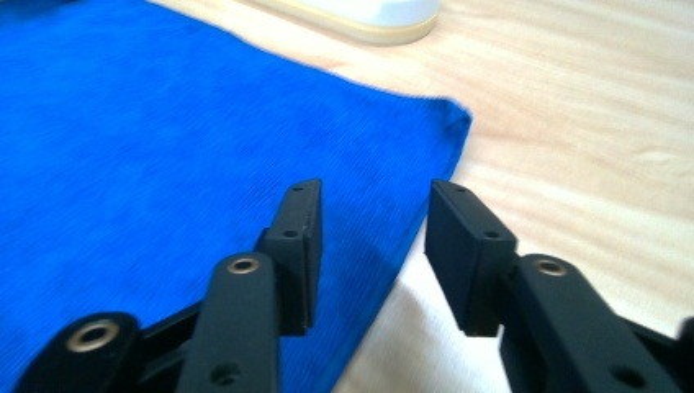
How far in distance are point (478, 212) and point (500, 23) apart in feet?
0.614

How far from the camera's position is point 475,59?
0.198 m

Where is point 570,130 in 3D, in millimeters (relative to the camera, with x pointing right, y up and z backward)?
(107, 32, -167)

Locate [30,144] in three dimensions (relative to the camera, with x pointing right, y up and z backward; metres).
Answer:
(-0.141, 0.024, -0.158)

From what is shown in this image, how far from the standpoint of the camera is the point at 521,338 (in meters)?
0.065

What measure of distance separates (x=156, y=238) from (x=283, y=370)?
0.069 metres

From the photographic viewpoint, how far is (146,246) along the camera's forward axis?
0.130m

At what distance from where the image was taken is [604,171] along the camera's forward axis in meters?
0.153

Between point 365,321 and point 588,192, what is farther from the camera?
point 588,192

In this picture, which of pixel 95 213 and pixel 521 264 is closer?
pixel 521 264

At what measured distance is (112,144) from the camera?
0.158 meters

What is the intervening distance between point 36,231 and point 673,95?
0.297 meters

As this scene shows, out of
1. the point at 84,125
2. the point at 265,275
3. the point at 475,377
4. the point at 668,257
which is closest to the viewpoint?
the point at 265,275

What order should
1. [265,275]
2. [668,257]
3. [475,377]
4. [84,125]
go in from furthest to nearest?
[84,125] → [668,257] → [475,377] → [265,275]

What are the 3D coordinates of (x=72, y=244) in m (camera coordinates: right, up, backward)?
(-0.100, -0.017, -0.129)

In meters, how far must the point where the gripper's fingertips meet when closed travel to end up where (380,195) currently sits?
0.033

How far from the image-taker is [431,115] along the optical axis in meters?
0.168

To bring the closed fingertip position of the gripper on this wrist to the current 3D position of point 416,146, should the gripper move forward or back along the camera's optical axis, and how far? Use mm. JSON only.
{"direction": "forward", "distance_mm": 45}

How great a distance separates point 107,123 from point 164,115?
26mm

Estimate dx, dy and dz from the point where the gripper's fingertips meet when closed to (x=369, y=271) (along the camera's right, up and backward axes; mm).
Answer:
(-1, -18, -14)

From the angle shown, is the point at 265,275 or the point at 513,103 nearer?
the point at 265,275

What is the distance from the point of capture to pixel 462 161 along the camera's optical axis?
15.6cm

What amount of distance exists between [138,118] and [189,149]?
0.115ft

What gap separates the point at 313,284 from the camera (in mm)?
83

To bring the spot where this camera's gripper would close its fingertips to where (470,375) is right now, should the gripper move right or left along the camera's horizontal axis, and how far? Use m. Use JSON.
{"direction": "right", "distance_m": 0.029}

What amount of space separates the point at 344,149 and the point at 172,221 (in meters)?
0.076

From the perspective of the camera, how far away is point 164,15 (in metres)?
0.215
